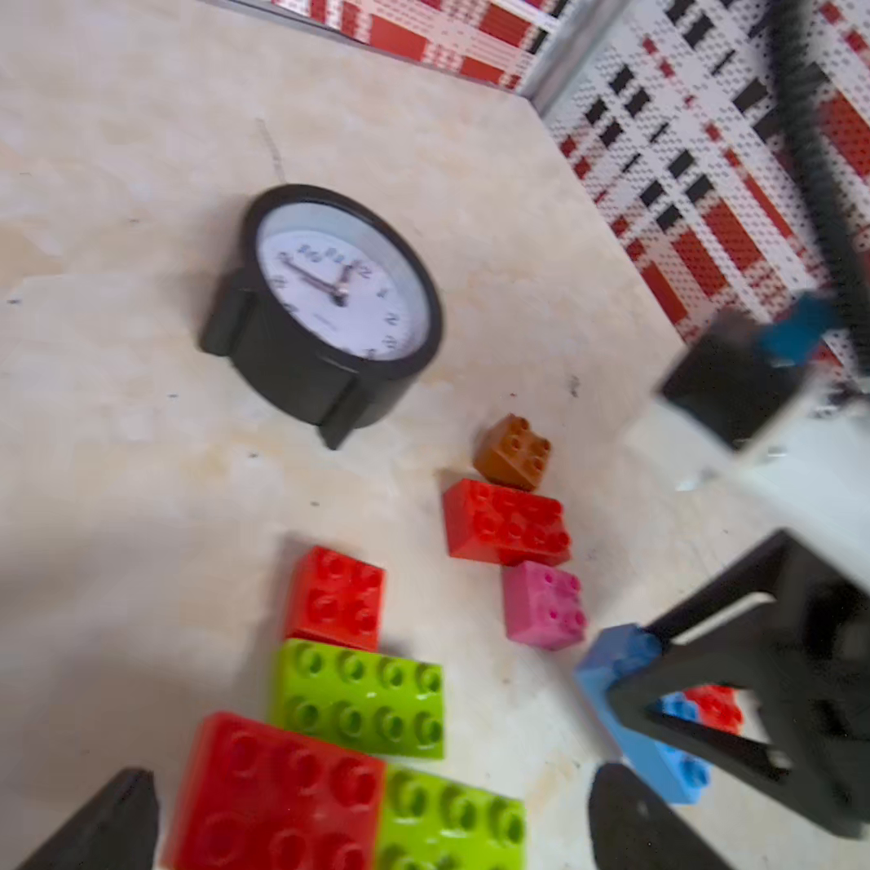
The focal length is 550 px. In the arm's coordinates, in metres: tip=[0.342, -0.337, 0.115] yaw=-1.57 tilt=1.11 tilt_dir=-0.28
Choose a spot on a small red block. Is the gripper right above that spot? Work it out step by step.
Small red block: pixel (339, 597)
Where the gripper would land: (277, 811)
Gap right in the image: about 0.031 m
Gap up in the image: about 0.068 m
Image right, in the arm's axes = (cos(yaw), sin(yaw)) = (cos(-1.57), sin(-1.57)) = (0.001, -1.000)
Image up, in the arm's axes = (-sin(yaw), cos(yaw)) = (1.000, 0.001)
Move = gap right * image right + gap up * image up = 0.031 * (0.001, -1.000) + 0.068 * (1.000, 0.001) = (0.068, -0.031) m
Target = tip + move = (0.342, -0.337) + (0.068, -0.031) = (0.410, -0.368) m
Distance to move = sqrt(0.068^2 + (-0.031)^2) = 0.075 m
Lined up (within 0.02 m)? 0.075 >= 0.02, so no
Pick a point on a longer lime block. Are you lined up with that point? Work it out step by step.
Longer lime block: pixel (359, 699)
Where the gripper would land: (277, 811)
Gap right in the image: about 0.041 m
Gap up in the image: about 0.035 m
Image right, in the arm's axes = (cos(yaw), sin(yaw)) = (cos(-1.57), sin(-1.57)) = (0.001, -1.000)
Image up, in the arm's axes = (-sin(yaw), cos(yaw)) = (1.000, 0.001)
Move = gap right * image right + gap up * image up = 0.041 * (0.001, -1.000) + 0.035 * (1.000, 0.001) = (0.035, -0.041) m
Target = tip + move = (0.342, -0.337) + (0.035, -0.041) = (0.377, -0.378) m
Distance to move = sqrt(0.035^2 + (-0.041)^2) = 0.054 m
Lined up (within 0.02 m)? 0.054 >= 0.02, so no
